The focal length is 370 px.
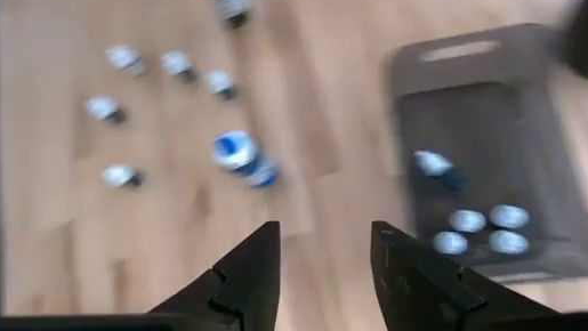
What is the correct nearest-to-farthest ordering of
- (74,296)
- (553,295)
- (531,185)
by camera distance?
(553,295)
(531,185)
(74,296)

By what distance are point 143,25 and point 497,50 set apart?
40.6cm

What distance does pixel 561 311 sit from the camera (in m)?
0.310

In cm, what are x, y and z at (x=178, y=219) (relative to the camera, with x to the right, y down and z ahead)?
(-12.3, 5.8, 39.1)

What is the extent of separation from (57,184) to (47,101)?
0.366 ft

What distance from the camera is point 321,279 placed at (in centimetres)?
34.6

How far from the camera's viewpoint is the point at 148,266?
38.5 cm

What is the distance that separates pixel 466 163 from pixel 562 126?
0.308ft

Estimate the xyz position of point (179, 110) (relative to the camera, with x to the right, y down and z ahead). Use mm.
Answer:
(-130, -63, 422)

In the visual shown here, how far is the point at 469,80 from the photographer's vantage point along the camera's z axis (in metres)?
0.370

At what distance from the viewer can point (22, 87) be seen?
47.1 centimetres

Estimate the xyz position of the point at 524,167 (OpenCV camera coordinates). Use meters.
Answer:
(0.215, 0.002, 0.342)

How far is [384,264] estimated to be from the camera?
9.0cm

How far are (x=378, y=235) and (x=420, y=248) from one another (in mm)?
14

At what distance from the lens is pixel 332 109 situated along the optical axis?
0.390 meters

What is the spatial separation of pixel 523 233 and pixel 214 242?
0.293 meters

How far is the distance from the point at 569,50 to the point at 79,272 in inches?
21.31

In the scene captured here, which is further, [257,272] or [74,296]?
[74,296]

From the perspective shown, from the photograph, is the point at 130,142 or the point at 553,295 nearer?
the point at 553,295

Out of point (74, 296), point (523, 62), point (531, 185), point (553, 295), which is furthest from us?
point (74, 296)

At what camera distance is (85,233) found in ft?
1.334

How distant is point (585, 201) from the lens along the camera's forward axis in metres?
0.326

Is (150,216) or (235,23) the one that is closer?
(150,216)
